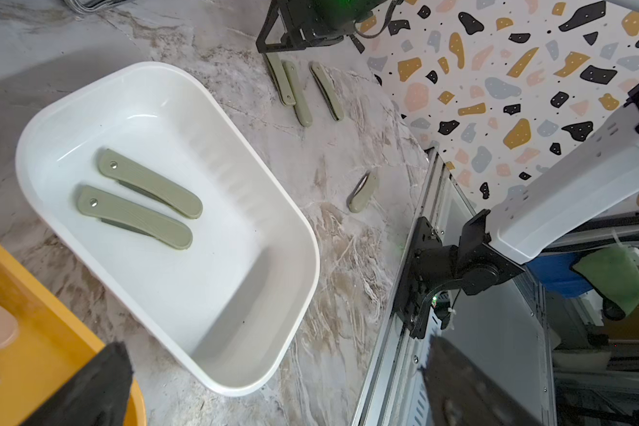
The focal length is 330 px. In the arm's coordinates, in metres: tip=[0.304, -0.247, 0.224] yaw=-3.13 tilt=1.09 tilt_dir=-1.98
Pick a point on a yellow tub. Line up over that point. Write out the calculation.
Yellow tub: pixel (49, 347)
Spot straight below the gripper: (106, 352)
Offset right in the picture ≈ -0.038 m
Offset up in the picture ≈ 0.002 m
Picture right, in the arm's axes = (cos(yaw), sin(yaw)) = (cos(-3.13), sin(-3.13)) = (-1.000, -0.012)
Picture up, in the arm's axes = (-sin(yaw), cos(yaw)) = (0.012, -1.000)
Move = offset right · picture right + offset up · picture up = -0.038 · (-1.000, -0.012) + 0.002 · (0.012, -1.000) = (0.038, -0.002) m
Target = tip + move = (0.304, -0.247) + (0.038, -0.002) = (0.342, -0.249) m
Length of the move = √(0.038² + (-0.002)²) = 0.038 m
Lined up before moving (within 0.02 m)? 0.038 ≥ 0.02, so no
